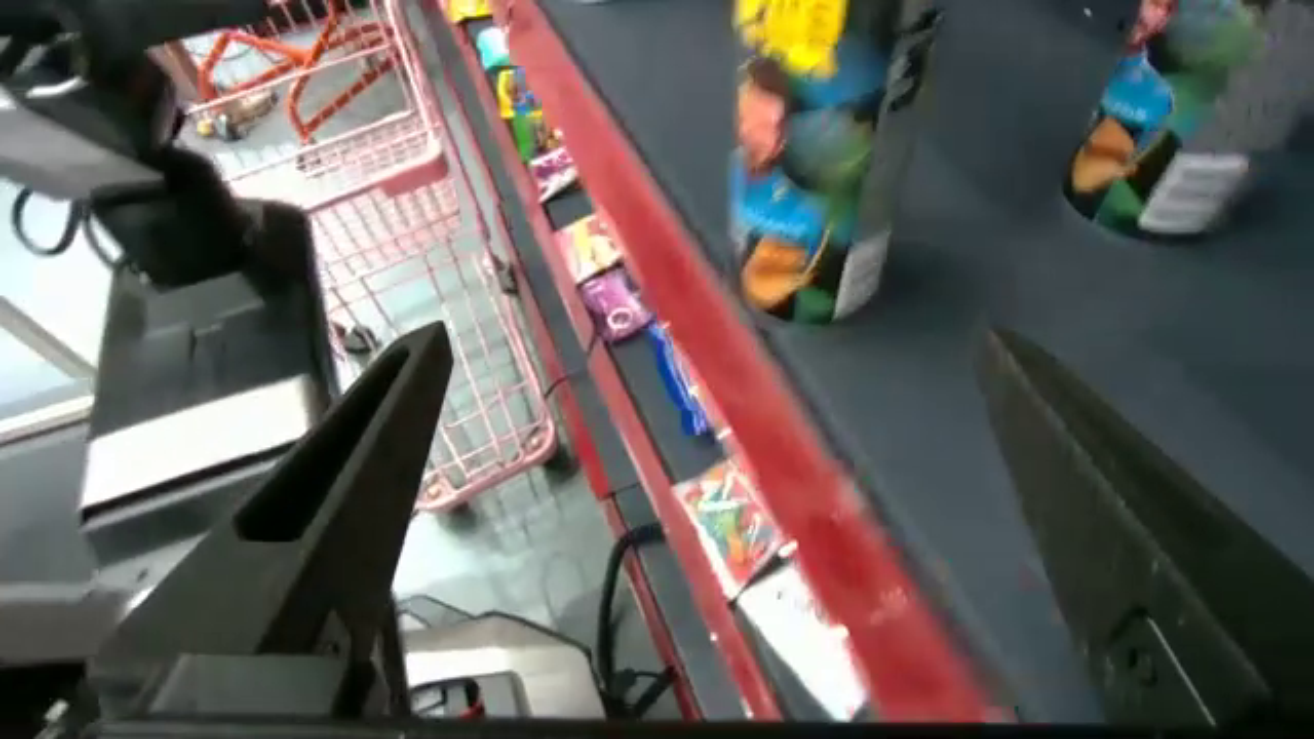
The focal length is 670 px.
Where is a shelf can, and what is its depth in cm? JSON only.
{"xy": [836, 52], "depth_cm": 18.4}
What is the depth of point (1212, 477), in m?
0.225
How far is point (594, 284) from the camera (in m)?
0.875
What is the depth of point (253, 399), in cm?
44.6
